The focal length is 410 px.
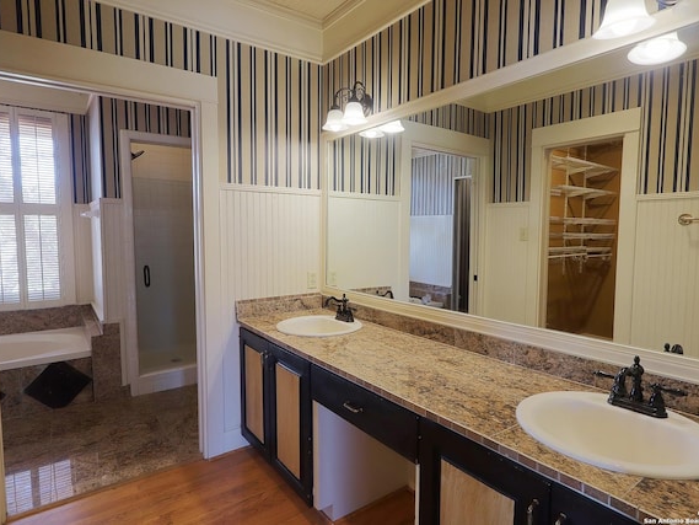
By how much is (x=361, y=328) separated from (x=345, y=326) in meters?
0.12

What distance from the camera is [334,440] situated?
1.90 meters

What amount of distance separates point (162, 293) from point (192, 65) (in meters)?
2.55

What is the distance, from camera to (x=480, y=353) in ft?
5.87

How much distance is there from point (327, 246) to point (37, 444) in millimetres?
2272

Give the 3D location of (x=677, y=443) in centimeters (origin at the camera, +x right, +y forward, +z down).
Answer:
(87, 106, 48)

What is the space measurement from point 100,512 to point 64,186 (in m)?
3.04

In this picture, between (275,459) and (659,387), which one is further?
(275,459)

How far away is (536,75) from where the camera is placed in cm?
154

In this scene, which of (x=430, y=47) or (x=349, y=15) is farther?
(x=349, y=15)

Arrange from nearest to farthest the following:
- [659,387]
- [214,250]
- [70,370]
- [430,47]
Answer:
[659,387] → [430,47] → [214,250] → [70,370]

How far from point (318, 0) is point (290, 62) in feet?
1.29

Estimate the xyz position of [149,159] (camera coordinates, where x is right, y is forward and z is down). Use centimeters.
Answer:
(-194, 397, -100)

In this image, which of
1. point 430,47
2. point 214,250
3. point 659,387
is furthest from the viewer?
point 214,250

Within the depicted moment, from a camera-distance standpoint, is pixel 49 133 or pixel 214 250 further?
pixel 49 133

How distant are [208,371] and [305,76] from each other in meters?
1.99

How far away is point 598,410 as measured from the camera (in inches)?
48.0

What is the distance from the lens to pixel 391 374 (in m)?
1.55

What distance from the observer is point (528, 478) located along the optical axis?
38.4 inches

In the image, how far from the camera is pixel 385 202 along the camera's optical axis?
8.02ft

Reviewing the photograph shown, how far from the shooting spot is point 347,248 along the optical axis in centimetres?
271

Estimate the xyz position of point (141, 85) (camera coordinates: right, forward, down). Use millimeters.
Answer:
(-1089, 2154, -929)

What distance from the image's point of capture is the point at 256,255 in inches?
102
